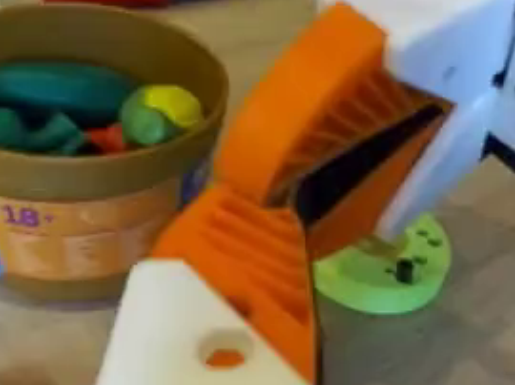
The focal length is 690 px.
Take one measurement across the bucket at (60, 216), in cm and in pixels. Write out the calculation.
Real size ~ 15.4 cm
Edge pixels: (65, 4), (65, 300)
Apparent size = 300 - 4 = 296 px
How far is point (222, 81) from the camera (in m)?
0.34
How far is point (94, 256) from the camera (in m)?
0.31
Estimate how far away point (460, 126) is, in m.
0.23
